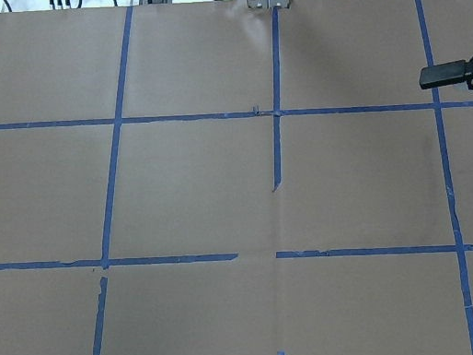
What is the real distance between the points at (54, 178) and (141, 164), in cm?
13.0
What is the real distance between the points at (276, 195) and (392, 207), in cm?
16.4
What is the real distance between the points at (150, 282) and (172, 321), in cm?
6.4
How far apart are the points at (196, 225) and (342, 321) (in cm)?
24.7
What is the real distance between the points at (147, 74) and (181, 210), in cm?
26.4
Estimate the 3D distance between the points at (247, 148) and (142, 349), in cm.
33.4
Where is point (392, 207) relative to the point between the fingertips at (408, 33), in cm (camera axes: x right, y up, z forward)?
6.3, -10.6, 38.0
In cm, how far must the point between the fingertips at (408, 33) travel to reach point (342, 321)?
40.8
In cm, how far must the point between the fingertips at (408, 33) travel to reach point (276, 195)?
42.0
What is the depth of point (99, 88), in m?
1.025
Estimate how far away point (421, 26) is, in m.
1.035
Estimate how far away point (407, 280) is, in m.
0.862
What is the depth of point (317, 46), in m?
1.035
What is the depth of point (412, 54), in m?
1.010
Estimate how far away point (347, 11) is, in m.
1.052
